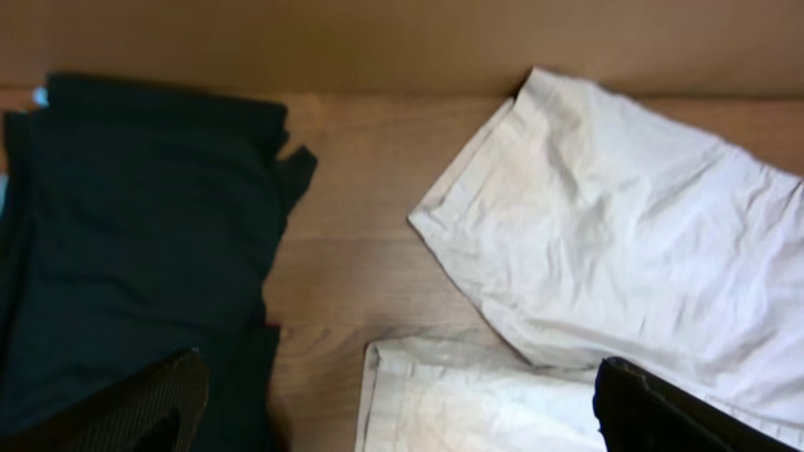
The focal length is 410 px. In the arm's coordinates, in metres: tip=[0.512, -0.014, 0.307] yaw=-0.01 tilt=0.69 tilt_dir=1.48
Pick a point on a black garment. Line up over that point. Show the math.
Black garment: pixel (152, 195)
Where the gripper would land: (380, 335)
Gap right in the image ≈ -0.222 m
Gap up in the image ≈ 0.128 m
Image right, in the arm's axes = (cos(yaw), sin(yaw)) = (cos(-0.01), sin(-0.01)) = (1.000, -0.010)
Image up, in the arm's axes = (-sin(yaw), cos(yaw)) = (0.010, 1.000)
Move = gap right × image right + gap up × image up = -0.222 × (1.000, -0.010) + 0.128 × (0.010, 1.000) = (-0.221, 0.130) m
New position = tip + move = (0.512, -0.014) + (-0.221, 0.130) = (0.291, 0.116) m
Length of the move = √((-0.221)² + 0.130²) = 0.256 m
Lined up before moving (within 0.02 m)? 0.256 ≥ 0.02, so no
